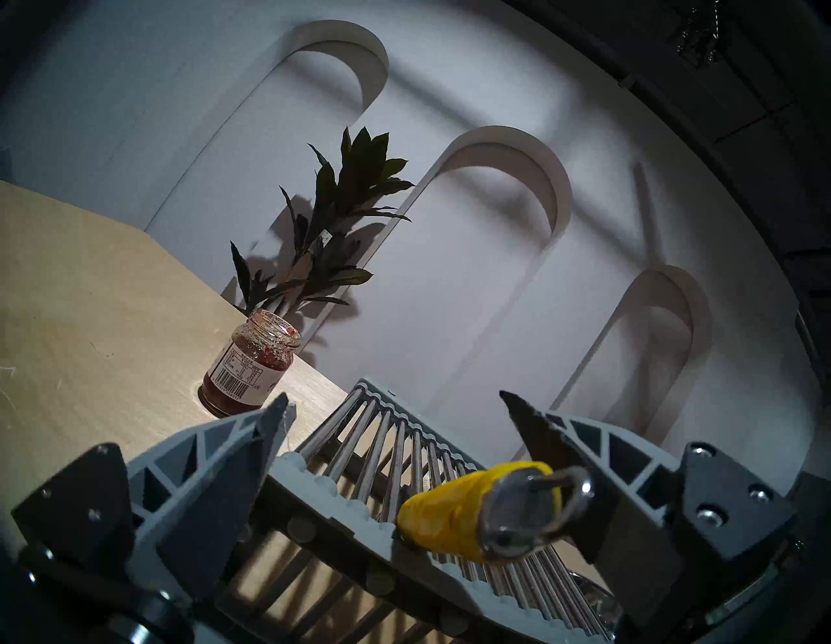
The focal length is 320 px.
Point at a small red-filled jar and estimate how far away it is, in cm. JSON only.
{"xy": [252, 363], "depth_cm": 25.5}
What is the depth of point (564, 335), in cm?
168.2
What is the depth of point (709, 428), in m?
1.709
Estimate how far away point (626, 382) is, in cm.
189.1
